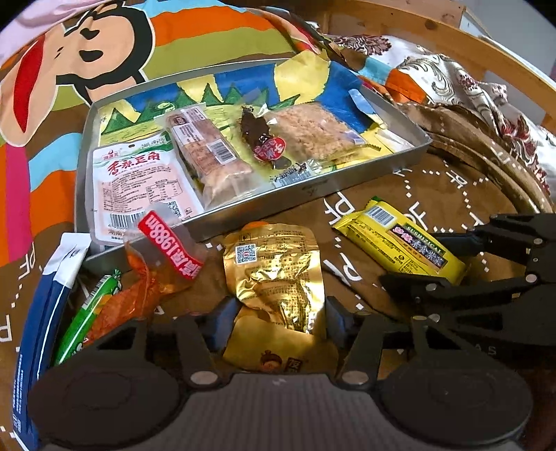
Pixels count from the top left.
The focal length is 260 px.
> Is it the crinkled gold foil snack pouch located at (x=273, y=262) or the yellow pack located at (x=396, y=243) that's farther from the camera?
The yellow pack is farther.
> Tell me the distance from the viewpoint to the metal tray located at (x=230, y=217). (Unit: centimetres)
18 centimetres.
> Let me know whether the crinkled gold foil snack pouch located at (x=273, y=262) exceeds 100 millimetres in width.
no
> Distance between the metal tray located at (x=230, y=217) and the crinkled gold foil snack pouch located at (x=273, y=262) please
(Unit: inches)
About 2 inches.
